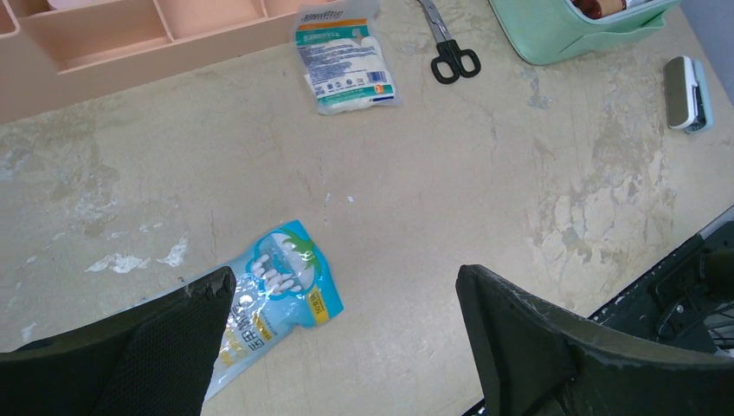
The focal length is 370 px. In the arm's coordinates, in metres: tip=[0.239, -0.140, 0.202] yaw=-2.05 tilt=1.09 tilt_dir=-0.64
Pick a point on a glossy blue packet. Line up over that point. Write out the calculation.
Glossy blue packet: at (286, 296)
Where the gripper would land: (303, 288)
Gap right in the picture ≈ -0.013 m
Gap up in the picture ≈ -0.008 m
Picture right, in the arm's axes = (cos(yaw), sin(yaw)) = (cos(-2.05), sin(-2.05)) = (-0.461, -0.887)
Picture up, in the arm's axes = (-sin(yaw), cos(yaw)) = (0.887, -0.461)
Move = gap right × picture right + gap up × picture up = -0.013 × (-0.461, -0.887) + (-0.008) × (0.887, -0.461) = (-0.001, 0.015) m
Goal = tip + move = (0.239, -0.140) + (-0.001, 0.015) = (0.238, -0.125) m
Length of the move = √((-0.001)² + 0.015²) = 0.015 m
Lined up before the move (within 0.02 m)? 0.015 < 0.02, so yes
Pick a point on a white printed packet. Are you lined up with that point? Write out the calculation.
White printed packet: at (350, 81)
Where the gripper would land: (303, 288)
Gap right in the picture ≈ 0.036 m
Gap up in the picture ≈ 0.195 m
Picture right, in the arm's axes = (cos(yaw), sin(yaw)) = (cos(-2.05), sin(-2.05)) = (-0.461, -0.887)
Picture up, in the arm's axes = (-sin(yaw), cos(yaw)) = (0.887, -0.461)
Move = gap right × picture right + gap up × picture up = 0.036 × (-0.461, -0.887) + 0.195 × (0.887, -0.461) = (0.156, -0.122) m
Goal = tip + move = (0.239, -0.140) + (0.156, -0.122) = (0.395, -0.262) m
Length of the move = √(0.156² + (-0.122)²) = 0.198 m
Lined up (within 0.02 m)? 0.198 ≥ 0.02, so no
